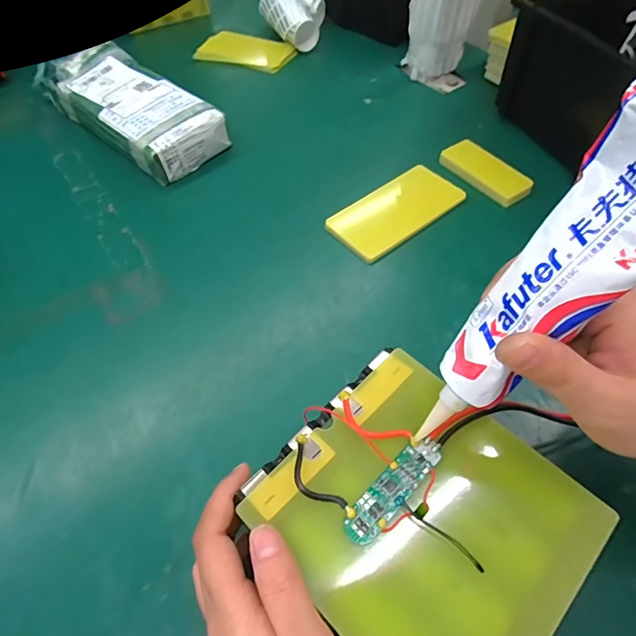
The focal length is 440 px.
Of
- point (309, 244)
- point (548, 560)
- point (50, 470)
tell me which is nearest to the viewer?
point (548, 560)

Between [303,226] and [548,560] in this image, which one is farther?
[303,226]

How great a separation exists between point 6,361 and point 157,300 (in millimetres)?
135

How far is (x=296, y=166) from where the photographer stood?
504 mm

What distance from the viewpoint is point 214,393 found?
35.0cm

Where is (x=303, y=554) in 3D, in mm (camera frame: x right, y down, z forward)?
(-7, 116, 218)

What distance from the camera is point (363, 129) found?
0.542m

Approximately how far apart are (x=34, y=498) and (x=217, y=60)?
60.9 centimetres

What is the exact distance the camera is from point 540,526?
8.66 inches

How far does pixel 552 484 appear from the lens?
230mm

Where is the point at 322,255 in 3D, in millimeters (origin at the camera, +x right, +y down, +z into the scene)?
(4, -60, 428)

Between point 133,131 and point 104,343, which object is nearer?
point 104,343

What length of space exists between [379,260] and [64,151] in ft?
1.375

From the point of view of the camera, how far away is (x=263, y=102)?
22.89 inches

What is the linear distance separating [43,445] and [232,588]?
0.214m

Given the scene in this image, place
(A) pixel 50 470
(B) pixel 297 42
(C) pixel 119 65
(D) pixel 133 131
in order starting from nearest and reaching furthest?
(A) pixel 50 470 < (D) pixel 133 131 < (C) pixel 119 65 < (B) pixel 297 42

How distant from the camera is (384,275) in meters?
0.411

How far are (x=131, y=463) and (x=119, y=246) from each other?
0.741 feet

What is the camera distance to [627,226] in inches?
6.13

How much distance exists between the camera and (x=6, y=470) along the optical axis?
0.324 meters

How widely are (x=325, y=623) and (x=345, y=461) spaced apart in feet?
0.244

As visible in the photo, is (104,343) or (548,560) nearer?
(548,560)

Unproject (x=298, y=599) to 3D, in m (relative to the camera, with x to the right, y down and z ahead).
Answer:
(-0.009, 0.126, 0.198)
